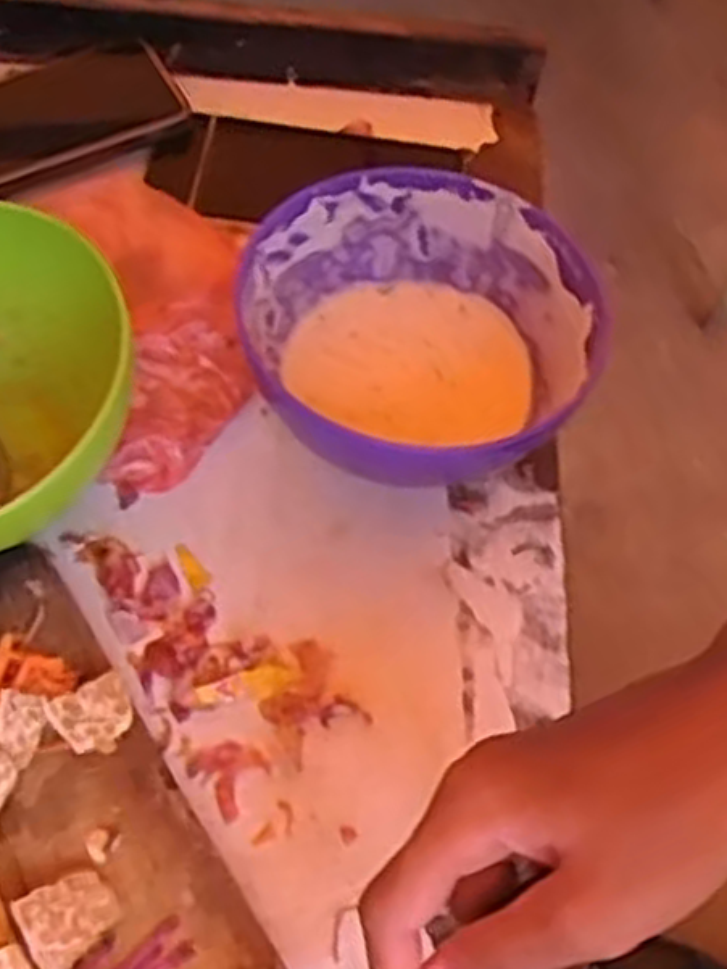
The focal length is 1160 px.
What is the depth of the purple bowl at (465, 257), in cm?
50.9
